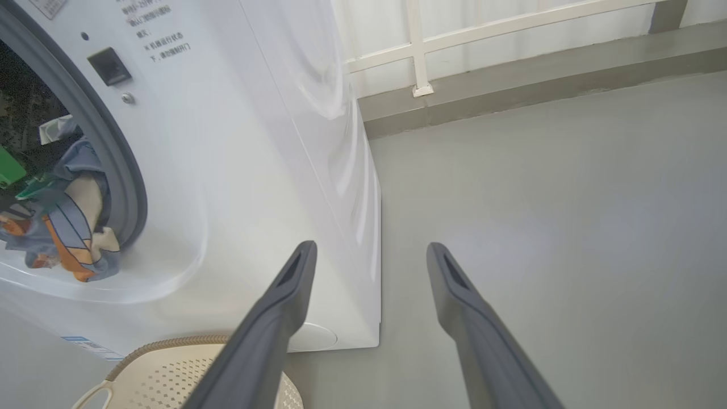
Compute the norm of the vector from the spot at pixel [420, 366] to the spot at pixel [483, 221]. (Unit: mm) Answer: 310
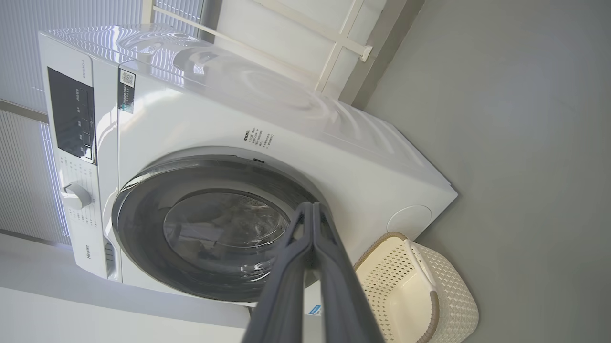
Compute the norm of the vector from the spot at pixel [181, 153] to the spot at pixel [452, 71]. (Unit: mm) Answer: 728
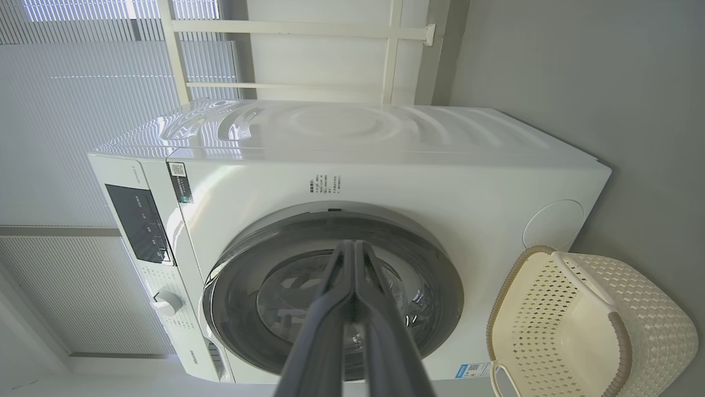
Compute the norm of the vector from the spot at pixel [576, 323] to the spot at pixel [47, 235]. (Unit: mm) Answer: 2179
